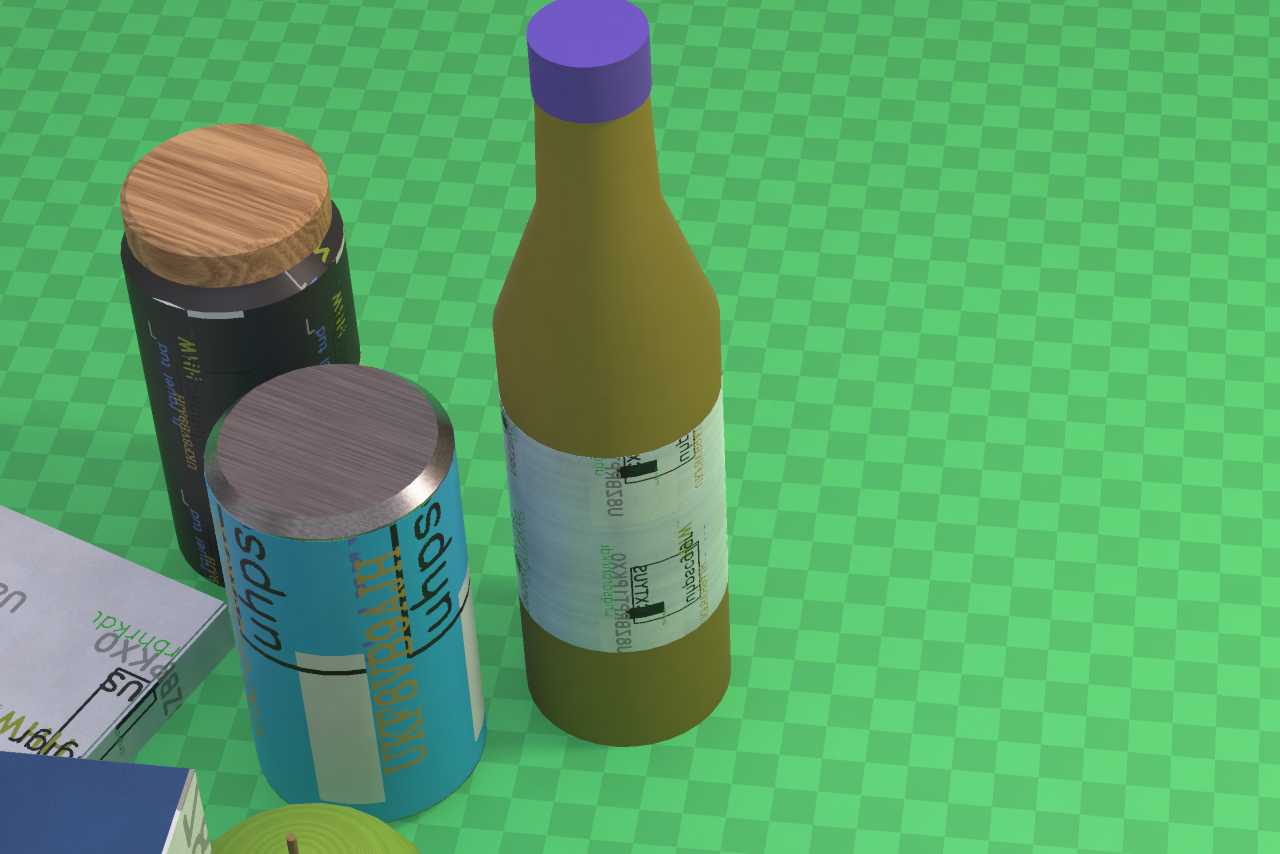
What is the direct line distance between the can @ x=349, y=588 and point x=177, y=760? 4.7 in
What is the direct line distance between the bottle @ x=611, y=404 and the jar @ x=228, y=291? 4.9 in
What is the direct line distance between point x=626, y=526 and point x=1253, y=319? 11.0 in
What is the direct line distance between point x=795, y=224 and point x=192, y=66? 9.3 in
What is the direct line distance between point x=180, y=469 and point x=33, y=747? 3.6 in
Does the gap between the lens and the bottle @ x=611, y=404 exceed 60 in? Return a boolean. false
Depth estimate for the can @ x=349, y=588, please. 32.7 in
distance camera the jar @ x=228, y=291 34.8 in
